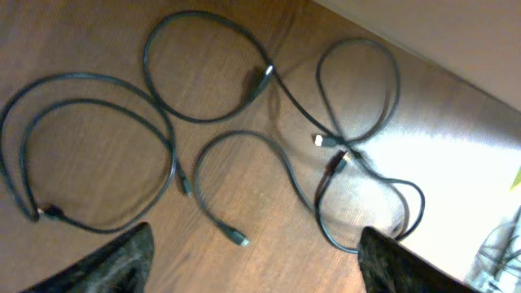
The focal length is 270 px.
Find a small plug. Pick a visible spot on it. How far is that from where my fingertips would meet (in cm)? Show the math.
Where the fingertips would meet: at (257, 242), depth: about 9.5 cm
Small plug: at (326, 142), depth: about 35.9 cm
Forward = object depth - fingertip depth = 35.9 - 9.5 = 26.4 cm
Right of the fingertips: about 9.3 cm
Down from the fingertips: about -3.9 cm
Total distance = sqrt(forward^2 + right^2 + down^2) = sqrt(26.4^2 + 9.3^2 + (-3.9)^2) = 28.3 cm
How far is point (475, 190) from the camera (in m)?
0.381
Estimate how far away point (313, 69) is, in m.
0.354
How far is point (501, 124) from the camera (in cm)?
37.9
